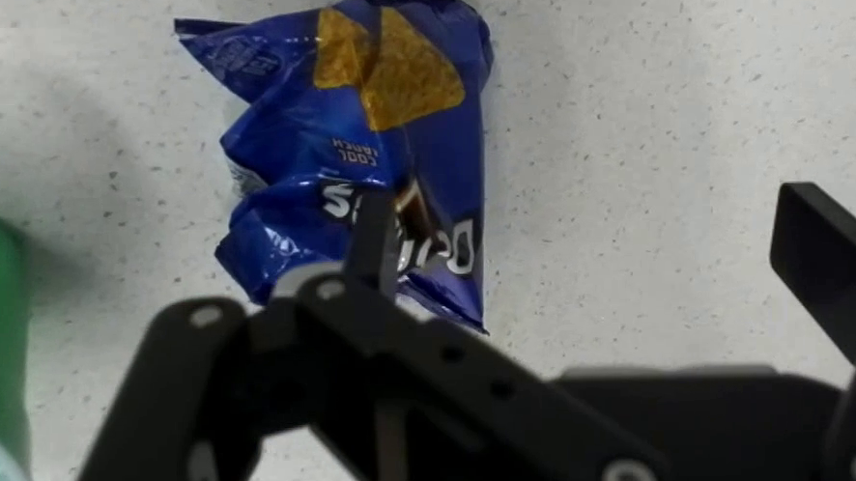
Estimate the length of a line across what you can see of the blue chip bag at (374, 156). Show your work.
Physical size ≈ 8.7 cm
Opposite edges: (224, 151), (483, 161)
Apparent size = √((483 − 224)² + (161 − 151)²) = 259 px
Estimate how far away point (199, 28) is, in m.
0.215
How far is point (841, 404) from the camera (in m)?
0.081
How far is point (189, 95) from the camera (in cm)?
25.5
